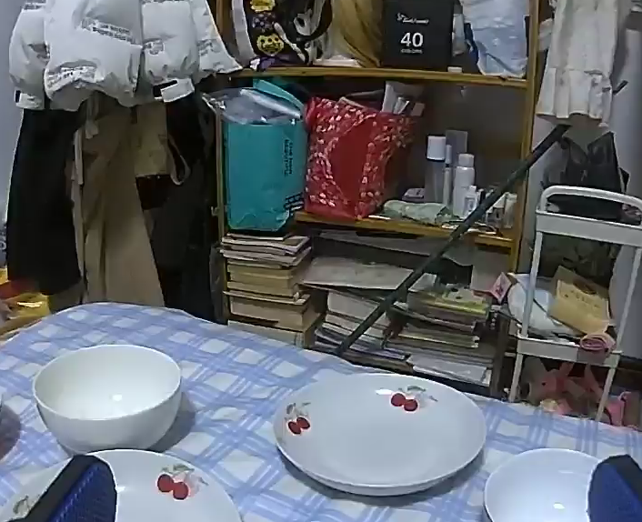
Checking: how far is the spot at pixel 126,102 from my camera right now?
roughly 107.4 centimeters
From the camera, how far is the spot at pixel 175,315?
roughly 75.8 centimeters
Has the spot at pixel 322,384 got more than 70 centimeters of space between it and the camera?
no
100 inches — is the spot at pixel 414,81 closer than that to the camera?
yes
